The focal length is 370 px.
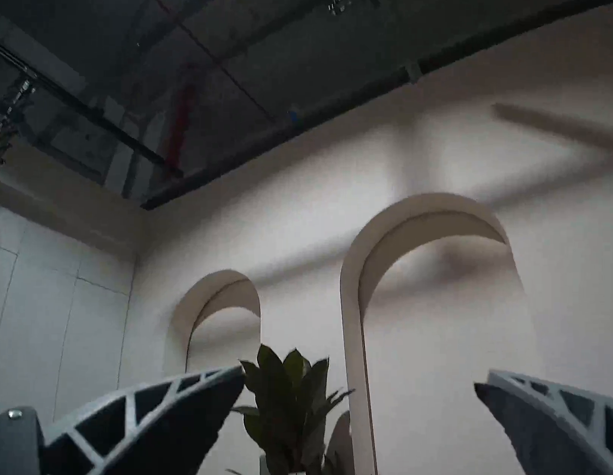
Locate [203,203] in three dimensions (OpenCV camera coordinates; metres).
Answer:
(-0.748, -0.247, 2.764)

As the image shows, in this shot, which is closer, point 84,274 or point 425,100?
point 425,100

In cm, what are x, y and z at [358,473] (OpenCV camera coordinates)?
(19.0, 93.8, 134.2)

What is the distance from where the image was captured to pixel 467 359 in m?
1.442

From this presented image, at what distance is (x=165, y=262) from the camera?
2.704 metres

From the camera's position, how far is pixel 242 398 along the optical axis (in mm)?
2027

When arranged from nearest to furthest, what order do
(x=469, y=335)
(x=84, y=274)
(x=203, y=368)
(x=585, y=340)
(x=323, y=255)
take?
(x=585, y=340) < (x=469, y=335) < (x=323, y=255) < (x=203, y=368) < (x=84, y=274)

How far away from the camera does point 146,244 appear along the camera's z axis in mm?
2971

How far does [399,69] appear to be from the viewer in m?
2.123

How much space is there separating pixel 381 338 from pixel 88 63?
236.6 cm

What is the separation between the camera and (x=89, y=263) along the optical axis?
254.9 centimetres

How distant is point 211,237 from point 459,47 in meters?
1.931

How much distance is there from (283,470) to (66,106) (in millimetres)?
2398

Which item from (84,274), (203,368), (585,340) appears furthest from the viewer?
(84,274)

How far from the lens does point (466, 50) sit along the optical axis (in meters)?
2.002

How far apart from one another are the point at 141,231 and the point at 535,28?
3034mm

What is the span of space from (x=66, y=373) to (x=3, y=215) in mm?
1022

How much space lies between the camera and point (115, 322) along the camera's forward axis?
2.564 metres

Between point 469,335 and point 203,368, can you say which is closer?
point 469,335

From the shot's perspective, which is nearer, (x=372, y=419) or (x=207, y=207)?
(x=372, y=419)

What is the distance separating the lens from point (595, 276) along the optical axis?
3.704ft

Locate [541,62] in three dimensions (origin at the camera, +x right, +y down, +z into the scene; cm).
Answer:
(115.7, -90.7, 165.6)

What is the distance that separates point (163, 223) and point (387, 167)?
1.875 metres
